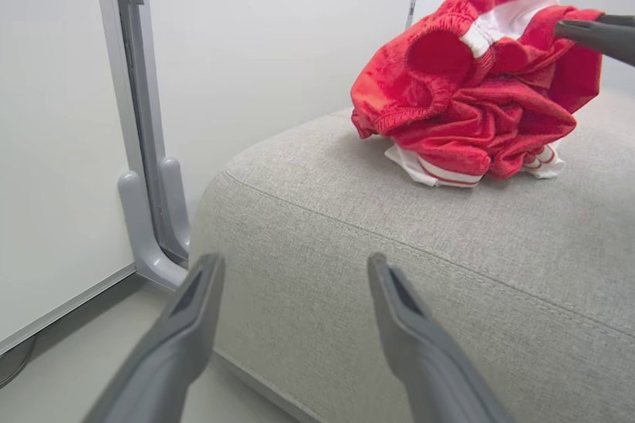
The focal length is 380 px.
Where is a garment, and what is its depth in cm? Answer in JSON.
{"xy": [471, 89], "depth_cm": 28.6}
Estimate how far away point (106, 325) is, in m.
0.64
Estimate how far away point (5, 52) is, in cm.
39.7
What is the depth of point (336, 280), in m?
0.31
